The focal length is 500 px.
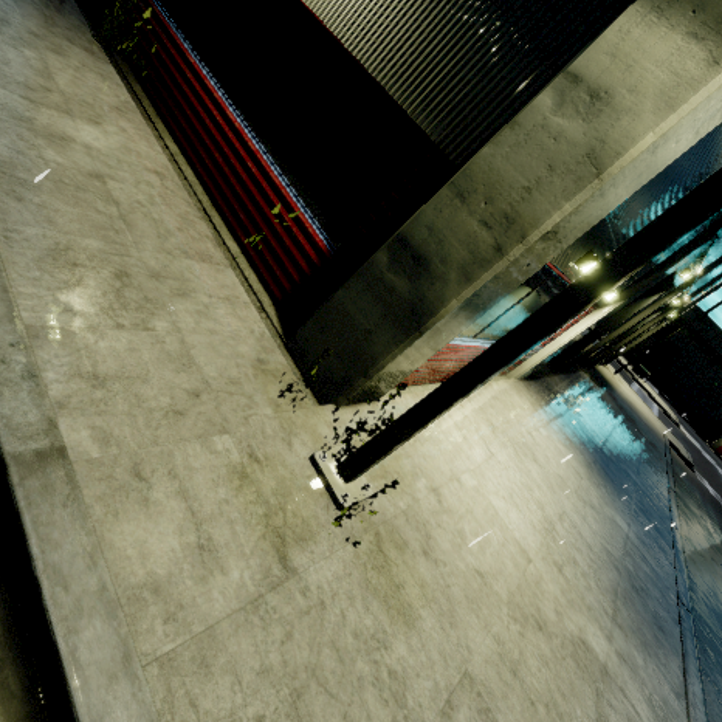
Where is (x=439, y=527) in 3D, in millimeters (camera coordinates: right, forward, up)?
(778, 5321, -1685)

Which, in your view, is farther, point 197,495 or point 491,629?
point 491,629

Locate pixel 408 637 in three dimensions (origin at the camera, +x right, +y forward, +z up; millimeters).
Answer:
(337, 3968, -2073)

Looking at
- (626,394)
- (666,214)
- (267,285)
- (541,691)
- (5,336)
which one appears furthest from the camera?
(626,394)

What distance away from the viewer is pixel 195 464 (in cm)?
344

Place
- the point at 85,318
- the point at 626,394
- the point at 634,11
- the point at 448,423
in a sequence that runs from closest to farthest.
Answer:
the point at 85,318
the point at 634,11
the point at 448,423
the point at 626,394

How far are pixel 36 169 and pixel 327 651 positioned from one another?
4.48 metres

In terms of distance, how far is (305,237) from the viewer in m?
5.71

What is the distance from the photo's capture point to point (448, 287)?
15.3 ft

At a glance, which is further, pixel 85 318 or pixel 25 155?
pixel 25 155

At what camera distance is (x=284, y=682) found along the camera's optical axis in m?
2.97

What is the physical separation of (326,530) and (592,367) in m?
26.3

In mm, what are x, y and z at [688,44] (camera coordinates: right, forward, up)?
(2435, 3715, 2383)

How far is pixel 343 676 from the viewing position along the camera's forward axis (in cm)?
330

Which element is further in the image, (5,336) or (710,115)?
(710,115)

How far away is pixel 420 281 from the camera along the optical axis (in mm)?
4791

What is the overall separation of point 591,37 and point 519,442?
6.62 metres

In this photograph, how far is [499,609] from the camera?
519 centimetres

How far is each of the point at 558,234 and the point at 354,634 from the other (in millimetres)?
3667

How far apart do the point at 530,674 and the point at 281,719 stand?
298 cm

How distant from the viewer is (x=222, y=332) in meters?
4.63

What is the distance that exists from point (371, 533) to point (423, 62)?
4632mm

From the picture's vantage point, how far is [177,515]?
309cm
